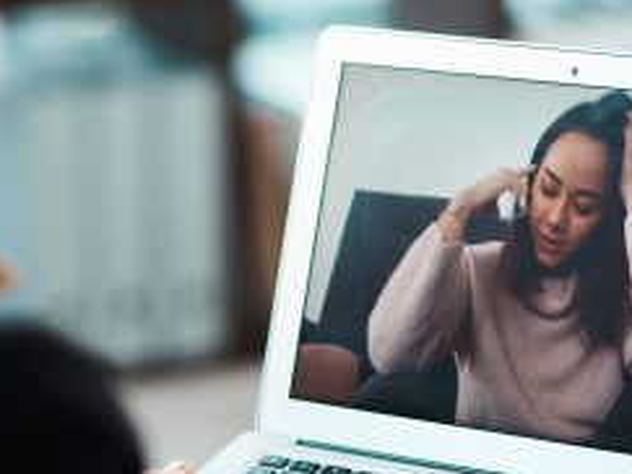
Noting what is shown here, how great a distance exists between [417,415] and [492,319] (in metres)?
0.08

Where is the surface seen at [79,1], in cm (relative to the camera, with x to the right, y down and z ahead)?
(-33, -32, 322)

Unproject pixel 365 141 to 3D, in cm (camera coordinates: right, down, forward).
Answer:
(3, -6, 151)

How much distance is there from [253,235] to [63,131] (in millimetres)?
321

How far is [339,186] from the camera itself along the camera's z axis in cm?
152

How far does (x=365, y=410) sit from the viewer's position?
150cm

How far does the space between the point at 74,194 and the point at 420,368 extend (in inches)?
72.4

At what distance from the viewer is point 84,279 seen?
332cm

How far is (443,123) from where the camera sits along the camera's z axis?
149 centimetres

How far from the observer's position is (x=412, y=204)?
4.90 ft

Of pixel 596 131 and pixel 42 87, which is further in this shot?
pixel 42 87

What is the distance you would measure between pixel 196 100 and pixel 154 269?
257 mm

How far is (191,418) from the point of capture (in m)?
3.24

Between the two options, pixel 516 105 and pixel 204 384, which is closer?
pixel 516 105

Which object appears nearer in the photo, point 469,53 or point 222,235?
point 469,53

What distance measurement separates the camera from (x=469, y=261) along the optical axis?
4.82 feet

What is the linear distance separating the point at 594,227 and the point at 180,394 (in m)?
1.95

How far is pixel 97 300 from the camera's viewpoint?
334cm

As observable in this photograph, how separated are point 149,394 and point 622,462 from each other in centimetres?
196

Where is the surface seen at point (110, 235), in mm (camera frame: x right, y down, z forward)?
(-290, -2, 3313)

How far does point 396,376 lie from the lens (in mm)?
1488
